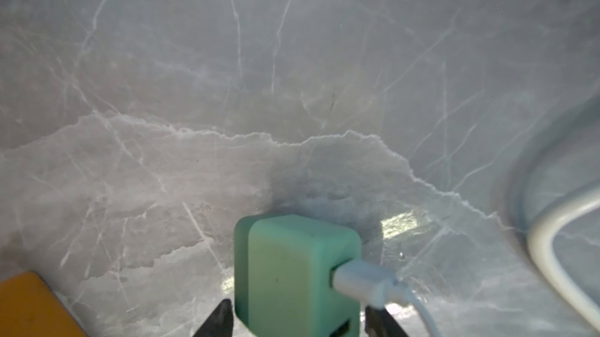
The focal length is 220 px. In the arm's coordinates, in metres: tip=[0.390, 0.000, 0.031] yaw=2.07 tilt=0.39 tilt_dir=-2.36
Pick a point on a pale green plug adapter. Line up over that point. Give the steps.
Pale green plug adapter: at (290, 251)
Spot straight below the gripper: (301, 311)
Gap right in the picture ≈ -0.002 m
Gap up in the picture ≈ 0.031 m
Picture right, in the arm's axes = (cos(yaw), sin(yaw)) = (cos(2.07), sin(2.07)) = (-0.479, 0.878)
Picture up, in the arm's axes = (-sin(yaw), cos(yaw)) = (-0.878, -0.479)
Move = gap right × picture right + gap up × picture up = -0.002 × (-0.479, 0.878) + 0.031 × (-0.878, -0.479) = (-0.026, -0.017) m
Goal = tip + move = (0.390, 0.000) + (-0.026, -0.017) = (0.364, -0.017) m
Length of the move = √((-0.026)² + (-0.017)²) = 0.031 m
Lined up before the move (within 0.02 m)? 0.031 ≥ 0.02, so no
